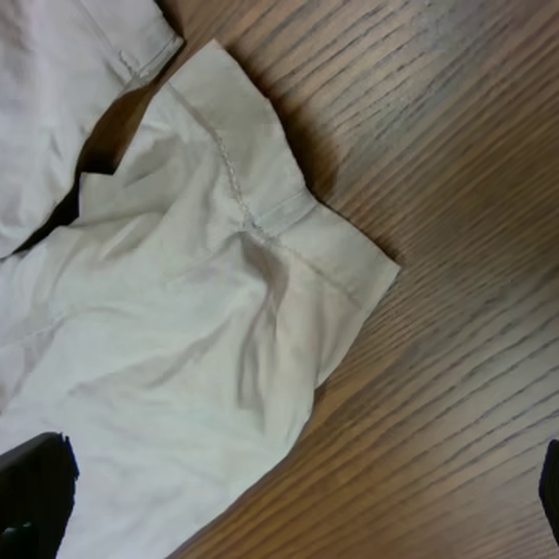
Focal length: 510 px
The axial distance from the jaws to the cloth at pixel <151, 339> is 15 cm.
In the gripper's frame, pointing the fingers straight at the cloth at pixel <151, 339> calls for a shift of 8 cm left and 6 cm down.
